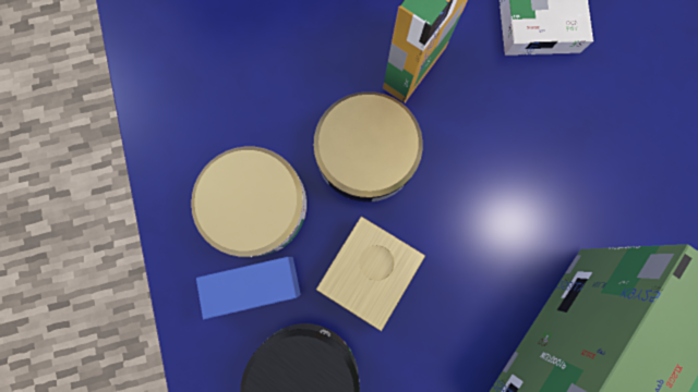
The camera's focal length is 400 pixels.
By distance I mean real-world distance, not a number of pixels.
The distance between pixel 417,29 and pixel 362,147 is 0.095 m.
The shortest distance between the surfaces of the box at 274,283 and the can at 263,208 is 0.006 m.
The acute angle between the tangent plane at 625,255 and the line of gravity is 0°.
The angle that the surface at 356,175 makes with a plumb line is 90°.
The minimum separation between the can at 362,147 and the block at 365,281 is 0.014 m.
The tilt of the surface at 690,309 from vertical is 90°.
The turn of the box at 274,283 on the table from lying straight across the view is 13°.
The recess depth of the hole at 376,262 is 0.005 m.
